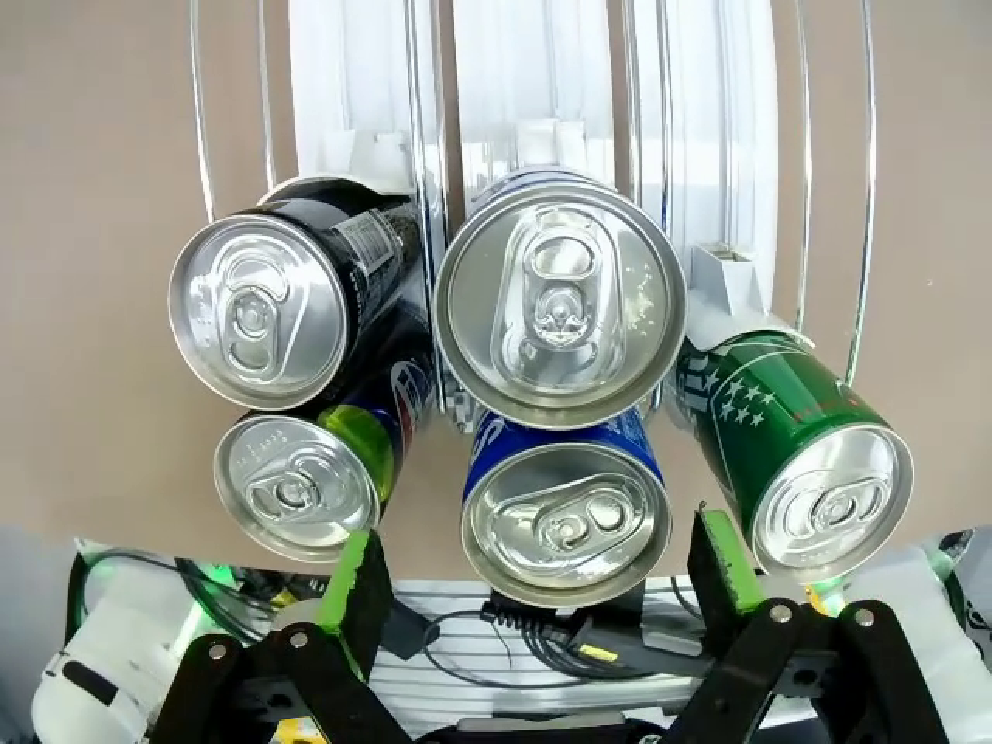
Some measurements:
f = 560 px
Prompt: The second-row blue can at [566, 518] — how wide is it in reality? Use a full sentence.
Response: A gripper closing on the second-row blue can at [566, 518] needs an opening of about 49mm.

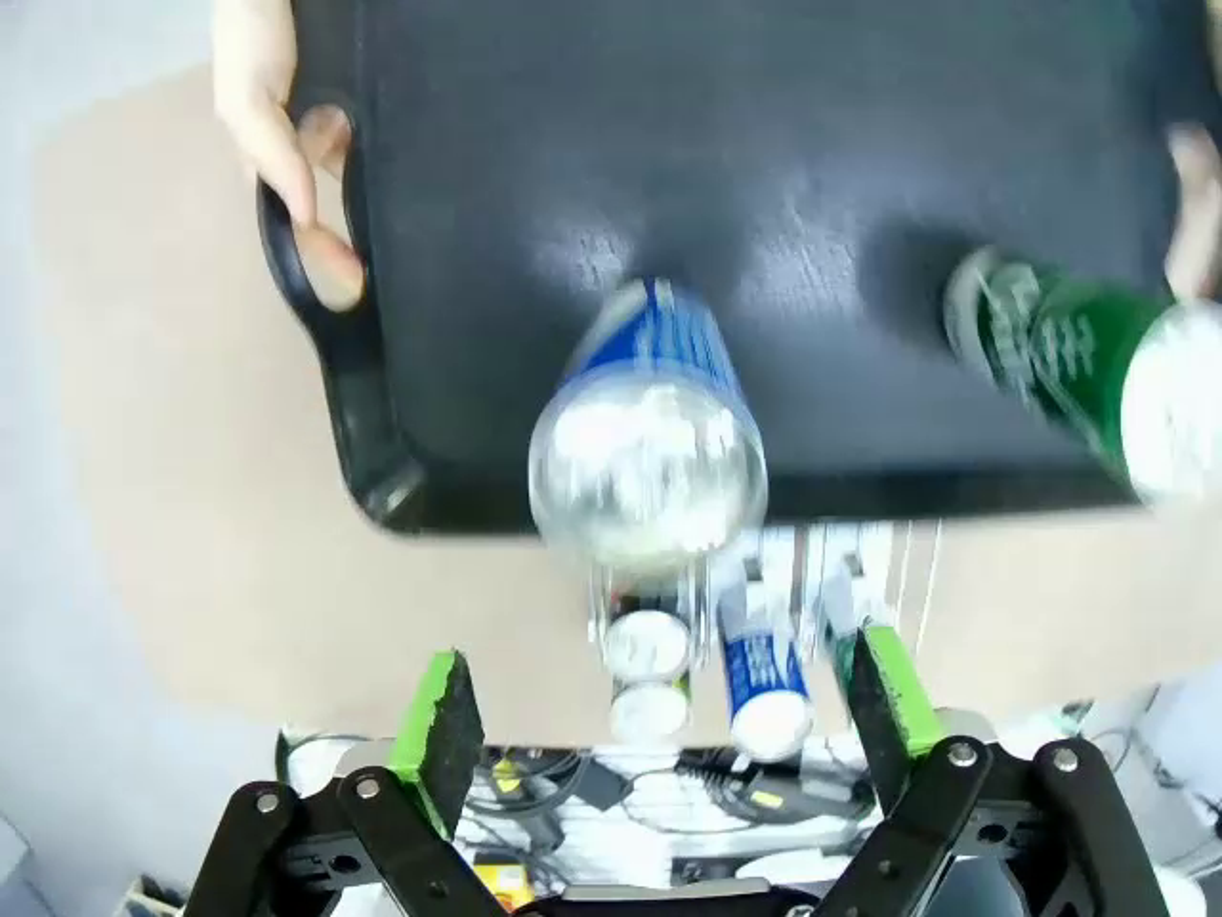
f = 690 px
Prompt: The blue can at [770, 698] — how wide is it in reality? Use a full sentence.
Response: A gripper closing on the blue can at [770, 698] needs an opening of about 47mm.

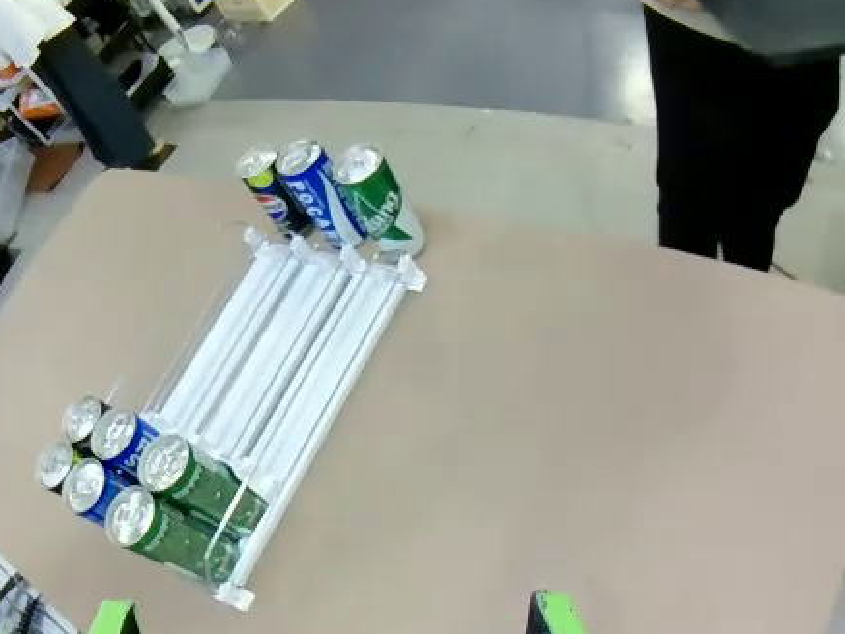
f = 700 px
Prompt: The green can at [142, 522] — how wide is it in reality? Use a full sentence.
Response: A gripper closing on the green can at [142, 522] needs an opening of about 45mm.

